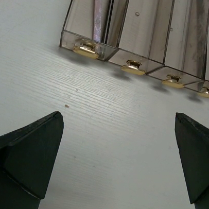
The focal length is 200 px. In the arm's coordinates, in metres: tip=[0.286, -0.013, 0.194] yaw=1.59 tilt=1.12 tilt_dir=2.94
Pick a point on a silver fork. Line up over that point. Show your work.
Silver fork: at (99, 5)
Spot straight below the gripper: (75, 125)
Error right in the picture ~ 0.027 m
Error up in the picture ~ 0.203 m
Picture right, in the arm's axes = (cos(yaw), sin(yaw)) = (cos(1.59), sin(1.59)) = (-0.019, 1.000)
Picture up, in the arm's axes = (-sin(yaw), cos(yaw)) = (-1.000, -0.019)
Move = error right * picture right + error up * picture up = 0.027 * (-0.019, 1.000) + 0.203 * (-1.000, -0.019) = (-0.204, 0.023) m
Target = tip + move = (0.286, -0.013) + (-0.204, 0.023) = (0.082, 0.010) m
Length of the move = sqrt((-0.204)**2 + 0.023**2) = 0.205 m
Lined up to begin with (within 0.02 m)? 0.205 >= 0.02, so no
